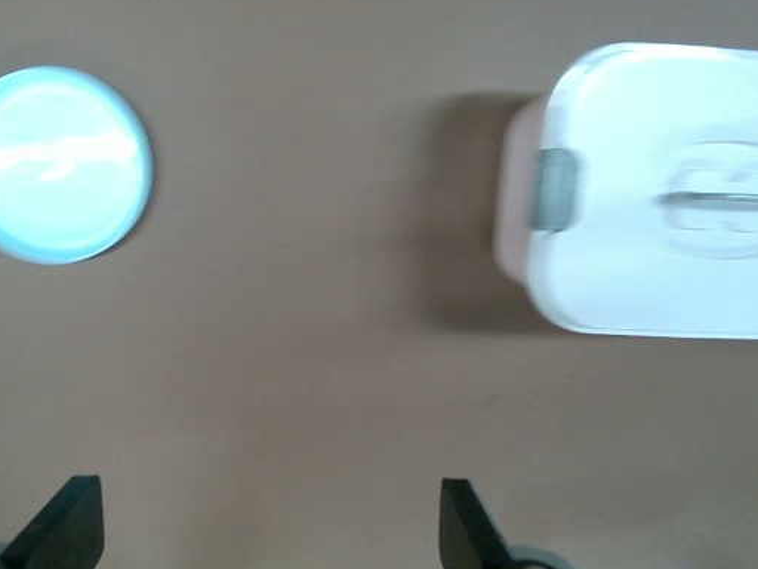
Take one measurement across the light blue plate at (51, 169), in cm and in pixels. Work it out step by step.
True size ≈ 18.7 cm
Edges: (49, 67), (49, 263)
Size in pixels = 263 - 67 = 196 px
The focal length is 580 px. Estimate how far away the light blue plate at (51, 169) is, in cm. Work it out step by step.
Depth = focal length × true size / size in pixels = 580 × 18.7 / 196 = 55.3 cm
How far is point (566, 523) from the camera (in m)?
0.702
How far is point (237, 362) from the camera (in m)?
0.625
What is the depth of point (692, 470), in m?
0.703
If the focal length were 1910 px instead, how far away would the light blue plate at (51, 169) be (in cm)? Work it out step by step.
Depth = focal length × true size / size in pixels = 1910 × 18.7 / 196 = 182.2 cm
